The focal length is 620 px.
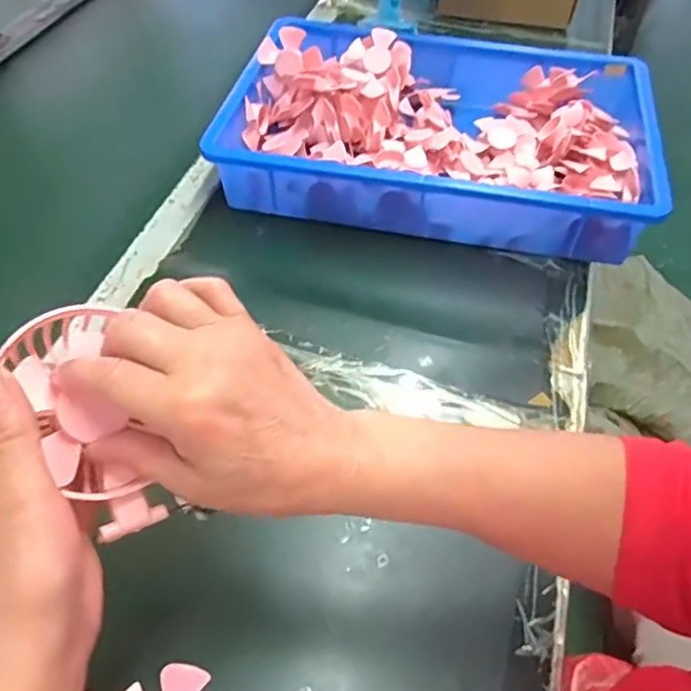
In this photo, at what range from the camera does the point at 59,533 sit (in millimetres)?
246

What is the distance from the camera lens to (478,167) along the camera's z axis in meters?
0.648

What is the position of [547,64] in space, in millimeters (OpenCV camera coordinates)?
(225, -313, 690)

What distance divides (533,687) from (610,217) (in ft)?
1.263

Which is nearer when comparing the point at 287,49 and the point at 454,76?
the point at 287,49

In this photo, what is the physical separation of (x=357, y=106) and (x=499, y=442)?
1.510 ft

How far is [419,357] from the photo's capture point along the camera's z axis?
530 mm

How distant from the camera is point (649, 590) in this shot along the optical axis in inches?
11.51

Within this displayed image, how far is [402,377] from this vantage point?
1.696ft

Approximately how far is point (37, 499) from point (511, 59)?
0.674m

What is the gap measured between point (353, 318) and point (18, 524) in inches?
14.02

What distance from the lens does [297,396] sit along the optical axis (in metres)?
0.279

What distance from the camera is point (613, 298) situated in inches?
47.90

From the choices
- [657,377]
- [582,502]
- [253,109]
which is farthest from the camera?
[657,377]

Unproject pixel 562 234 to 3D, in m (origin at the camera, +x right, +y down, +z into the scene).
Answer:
(0.203, -0.103, 0.579)

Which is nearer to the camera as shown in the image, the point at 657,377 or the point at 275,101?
the point at 275,101

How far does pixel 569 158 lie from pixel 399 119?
0.638 feet

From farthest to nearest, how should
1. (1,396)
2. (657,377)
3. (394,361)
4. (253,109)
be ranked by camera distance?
(657,377)
(253,109)
(394,361)
(1,396)

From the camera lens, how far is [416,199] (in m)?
0.581

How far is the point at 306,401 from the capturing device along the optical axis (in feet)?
0.921

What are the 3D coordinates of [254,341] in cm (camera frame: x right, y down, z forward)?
(-4.2, -0.2, 28.2)

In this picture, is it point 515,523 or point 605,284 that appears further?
point 605,284

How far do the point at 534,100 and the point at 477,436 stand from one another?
0.535 m
